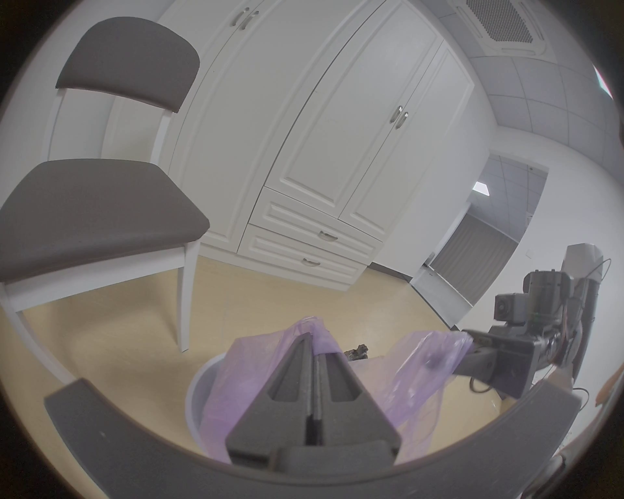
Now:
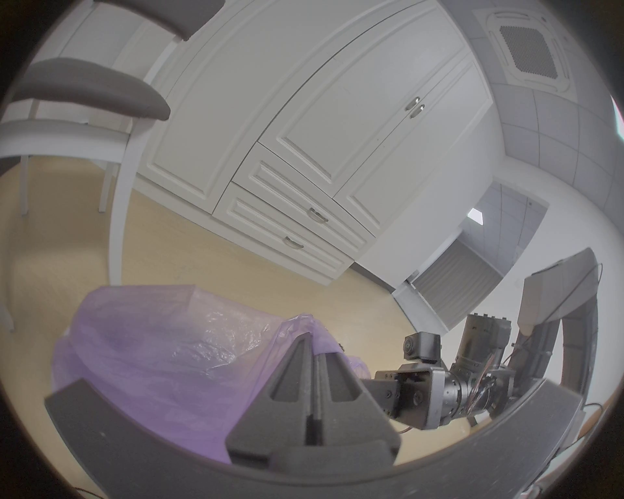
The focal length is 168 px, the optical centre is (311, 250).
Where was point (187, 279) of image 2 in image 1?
[232, 314]
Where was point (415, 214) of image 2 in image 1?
[418, 204]
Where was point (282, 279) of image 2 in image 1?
[306, 295]
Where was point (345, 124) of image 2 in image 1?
[337, 152]
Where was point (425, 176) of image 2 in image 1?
[419, 177]
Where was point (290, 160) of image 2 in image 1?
[295, 195]
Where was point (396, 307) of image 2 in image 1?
[416, 295]
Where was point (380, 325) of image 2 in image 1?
[401, 317]
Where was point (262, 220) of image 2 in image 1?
[280, 249]
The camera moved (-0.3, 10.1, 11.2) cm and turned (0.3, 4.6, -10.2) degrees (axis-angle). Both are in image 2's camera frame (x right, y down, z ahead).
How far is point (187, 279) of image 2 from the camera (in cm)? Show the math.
Same point in image 1: (232, 314)
Lens distortion: too large to triangulate
Estimated depth ≈ 46.2 cm
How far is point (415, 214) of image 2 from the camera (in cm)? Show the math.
Same point in image 1: (418, 204)
Lens distortion: too large to triangulate
Estimated depth ≈ 162.3 cm
